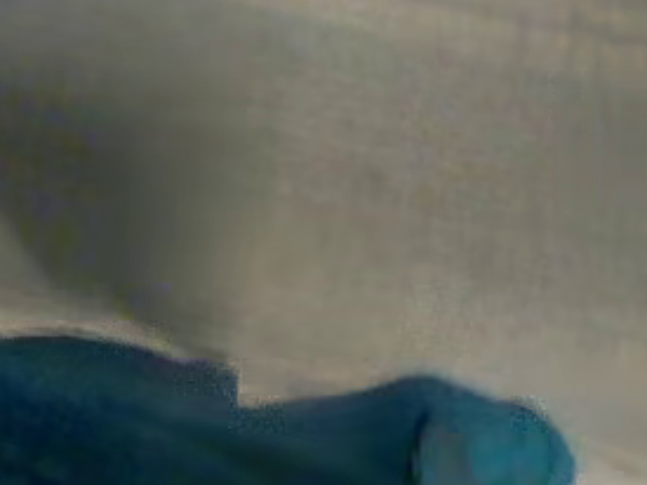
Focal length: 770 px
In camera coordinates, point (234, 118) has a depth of 51.8 centimetres.
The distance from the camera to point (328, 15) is 54.6 centimetres.
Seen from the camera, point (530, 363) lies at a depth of 48.4 centimetres.
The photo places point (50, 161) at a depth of 50.1 centimetres.
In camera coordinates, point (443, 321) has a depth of 48.8 centimetres.
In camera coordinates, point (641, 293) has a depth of 50.3 centimetres.
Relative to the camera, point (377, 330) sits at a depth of 48.4 centimetres.
